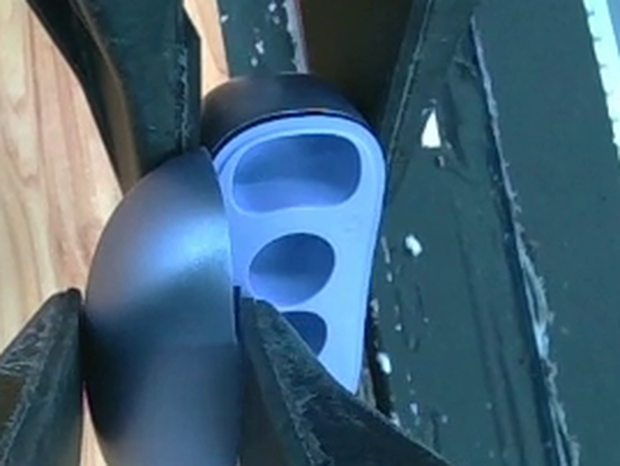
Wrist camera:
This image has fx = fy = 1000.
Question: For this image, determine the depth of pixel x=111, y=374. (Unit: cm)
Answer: Approximately 13.0 cm.

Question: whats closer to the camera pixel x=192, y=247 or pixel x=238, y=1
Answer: Pixel x=192, y=247.

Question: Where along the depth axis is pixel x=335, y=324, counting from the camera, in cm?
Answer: Approximately 15.6 cm.

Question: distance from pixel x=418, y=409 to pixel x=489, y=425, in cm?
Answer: Approximately 2.8 cm.

